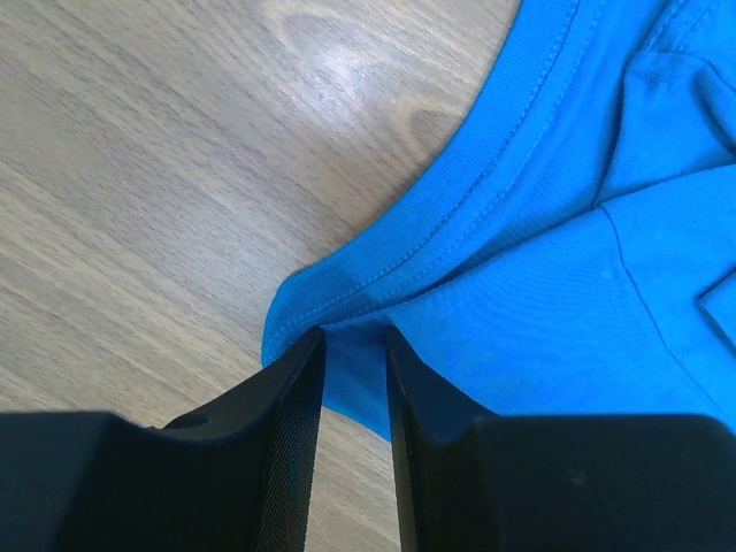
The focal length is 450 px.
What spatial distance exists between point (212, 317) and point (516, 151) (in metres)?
0.112

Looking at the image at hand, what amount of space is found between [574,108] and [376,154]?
0.060 m

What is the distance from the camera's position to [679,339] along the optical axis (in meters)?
0.155

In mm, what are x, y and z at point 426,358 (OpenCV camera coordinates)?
(19, 26, 154)

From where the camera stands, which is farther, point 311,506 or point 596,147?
point 311,506

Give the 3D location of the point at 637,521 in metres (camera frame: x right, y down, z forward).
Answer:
(0.017, 0.016, 0.029)

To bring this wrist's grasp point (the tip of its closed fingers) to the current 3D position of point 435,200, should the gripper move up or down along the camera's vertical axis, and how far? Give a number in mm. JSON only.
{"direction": "up", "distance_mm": 41}

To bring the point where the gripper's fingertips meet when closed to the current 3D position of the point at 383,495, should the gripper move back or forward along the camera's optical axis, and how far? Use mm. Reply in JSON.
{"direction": "forward", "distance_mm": 25}

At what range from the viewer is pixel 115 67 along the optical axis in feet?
0.429

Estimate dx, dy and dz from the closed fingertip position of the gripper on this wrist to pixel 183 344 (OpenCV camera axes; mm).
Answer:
(-59, 5, 6)

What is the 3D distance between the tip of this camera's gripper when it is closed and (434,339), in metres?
0.027

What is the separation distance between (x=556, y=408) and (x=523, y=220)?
0.072 metres

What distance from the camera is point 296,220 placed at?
0.471 ft

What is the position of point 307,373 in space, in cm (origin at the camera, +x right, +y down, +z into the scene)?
(-1.6, 2.2, 11.0)

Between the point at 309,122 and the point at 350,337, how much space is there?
69 mm

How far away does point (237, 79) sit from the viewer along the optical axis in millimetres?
132

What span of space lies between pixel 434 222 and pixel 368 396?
64 mm

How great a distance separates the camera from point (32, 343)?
155 millimetres

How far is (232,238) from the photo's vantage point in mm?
145

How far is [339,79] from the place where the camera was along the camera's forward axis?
0.432ft

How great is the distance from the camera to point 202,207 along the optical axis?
14.2 cm

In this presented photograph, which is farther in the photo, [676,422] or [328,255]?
[328,255]

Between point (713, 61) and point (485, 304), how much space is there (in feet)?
0.311

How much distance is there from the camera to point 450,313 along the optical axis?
0.147 m

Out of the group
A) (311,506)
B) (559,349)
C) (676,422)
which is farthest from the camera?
(311,506)

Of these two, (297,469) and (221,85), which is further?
(221,85)

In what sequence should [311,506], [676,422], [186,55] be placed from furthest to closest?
[311,506], [186,55], [676,422]
